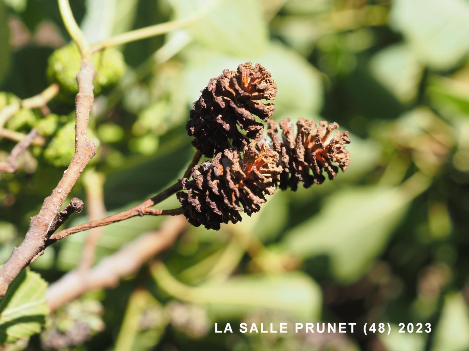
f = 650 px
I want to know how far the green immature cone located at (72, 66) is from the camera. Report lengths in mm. About 123 mm from the camera.
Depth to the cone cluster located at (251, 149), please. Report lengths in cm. Close to 9 cm.
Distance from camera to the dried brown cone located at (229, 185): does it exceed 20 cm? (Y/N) N
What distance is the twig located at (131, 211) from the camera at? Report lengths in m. Close to 0.09 m.
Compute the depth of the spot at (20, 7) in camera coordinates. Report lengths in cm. Close to 16 cm.
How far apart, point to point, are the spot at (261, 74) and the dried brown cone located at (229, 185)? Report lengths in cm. About 2 cm.
